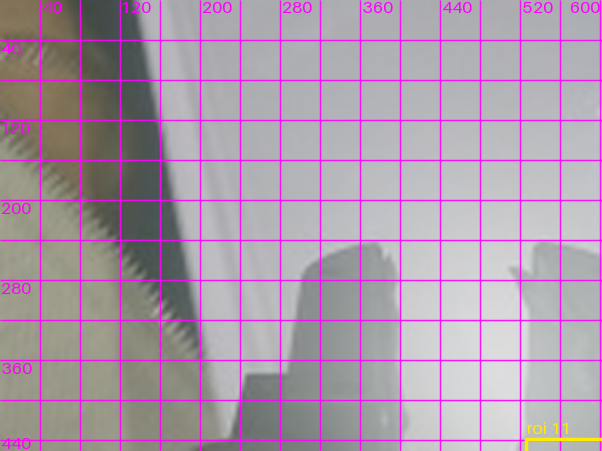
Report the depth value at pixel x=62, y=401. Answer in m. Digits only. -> 0.186
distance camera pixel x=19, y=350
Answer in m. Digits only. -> 0.190
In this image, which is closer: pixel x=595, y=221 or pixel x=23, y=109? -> pixel x=595, y=221
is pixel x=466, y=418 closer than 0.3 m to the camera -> yep
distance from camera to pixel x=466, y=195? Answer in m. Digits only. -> 0.177
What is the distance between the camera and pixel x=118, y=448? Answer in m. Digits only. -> 0.186
